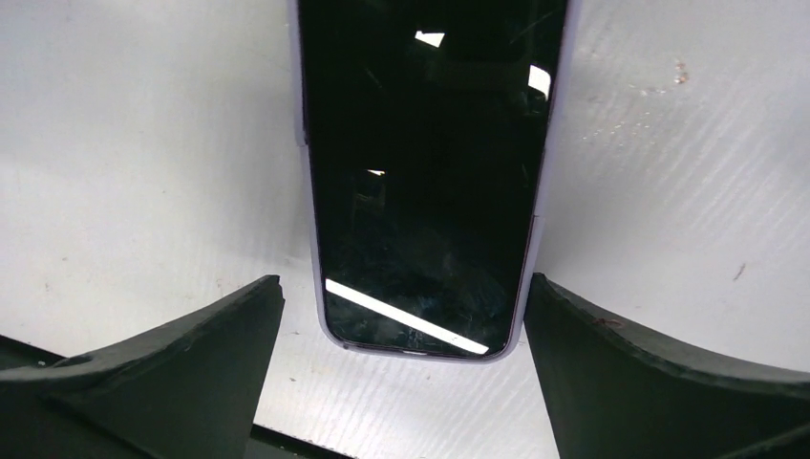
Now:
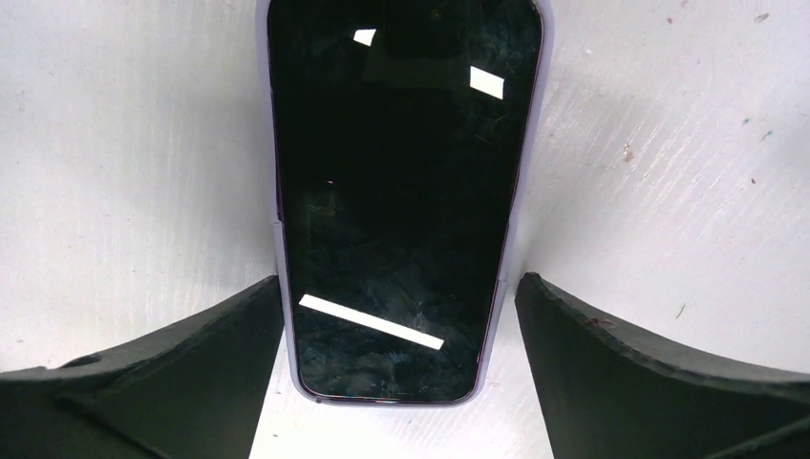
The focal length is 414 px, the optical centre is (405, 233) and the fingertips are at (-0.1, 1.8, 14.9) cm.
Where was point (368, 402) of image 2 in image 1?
[395, 351]
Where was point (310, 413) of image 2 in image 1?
[332, 359]
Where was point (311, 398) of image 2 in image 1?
[338, 343]
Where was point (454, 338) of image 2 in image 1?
[486, 283]
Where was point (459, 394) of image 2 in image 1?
[492, 349]
